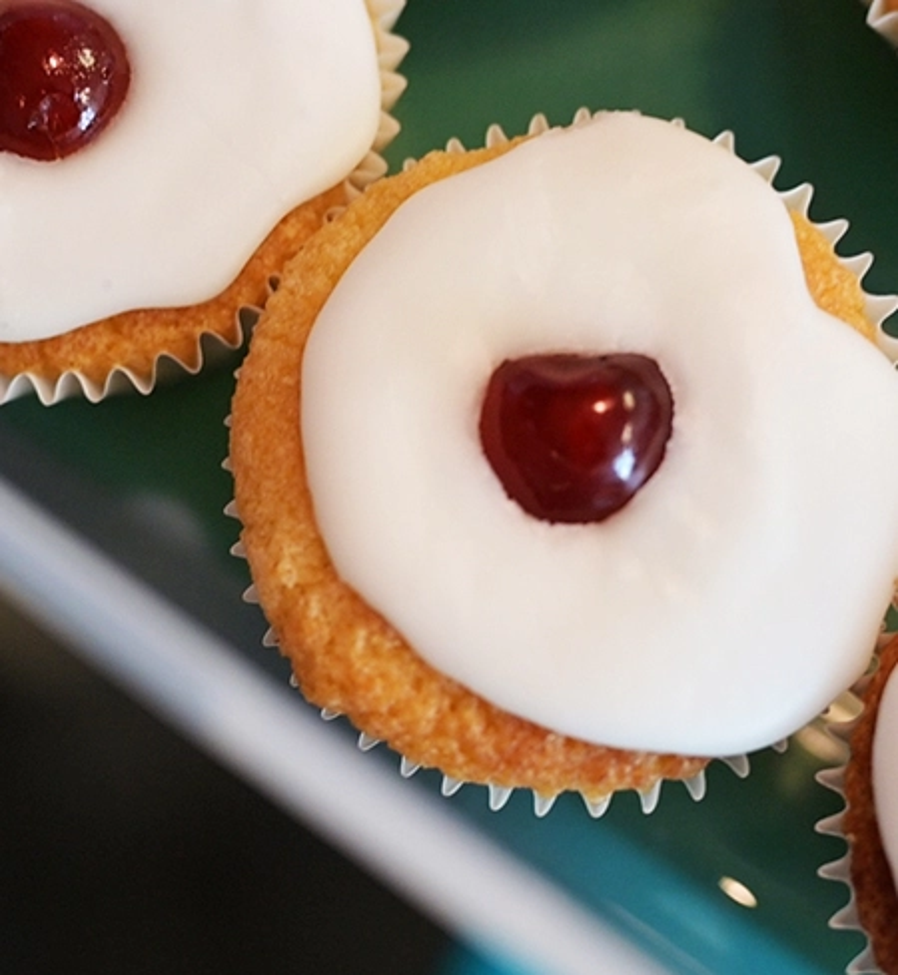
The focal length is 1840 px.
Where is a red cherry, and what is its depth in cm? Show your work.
Pixel: (575, 431)
Endpoints: (483, 451), (671, 409)
Size in the image = √((671 − 483)² + (451 − 409)²) = 193 px
Actual size ≈ 1.8 cm
Depth = focal length × actual size / size in the image = 1840 × 1.8 / 193 = 17.2 cm
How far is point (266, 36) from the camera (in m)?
0.202
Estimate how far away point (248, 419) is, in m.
0.193
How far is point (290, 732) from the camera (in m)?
0.204
